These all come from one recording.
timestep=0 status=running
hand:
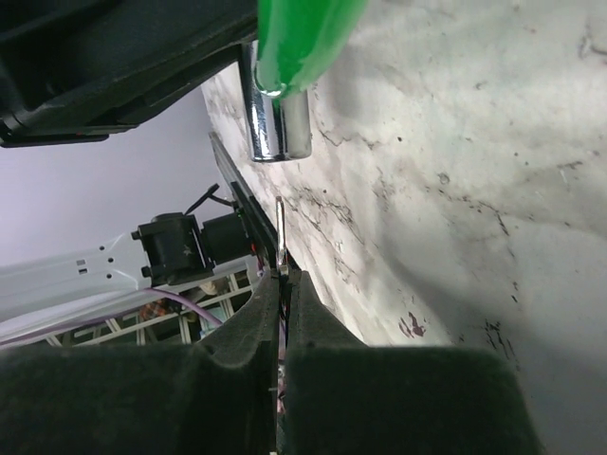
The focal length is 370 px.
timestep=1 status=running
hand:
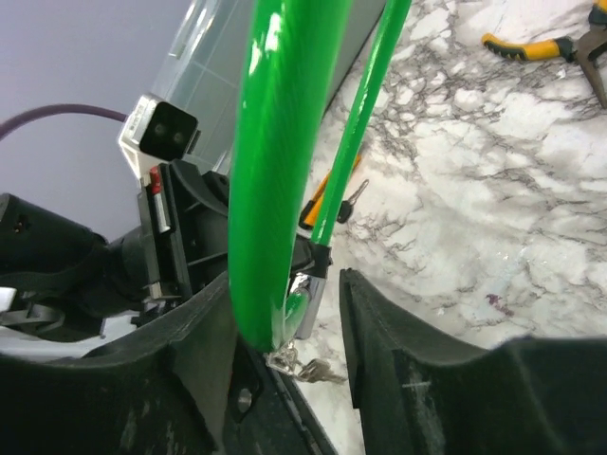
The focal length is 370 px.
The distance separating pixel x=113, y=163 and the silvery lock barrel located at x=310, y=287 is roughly 0.58 m.
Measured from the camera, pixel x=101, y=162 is 0.65 m away.
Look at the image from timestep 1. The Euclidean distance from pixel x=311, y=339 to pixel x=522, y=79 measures 0.35 m.
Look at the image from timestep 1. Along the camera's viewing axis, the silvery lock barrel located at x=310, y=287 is 0.22 m out.
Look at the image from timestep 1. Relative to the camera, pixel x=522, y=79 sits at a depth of 0.33 m.
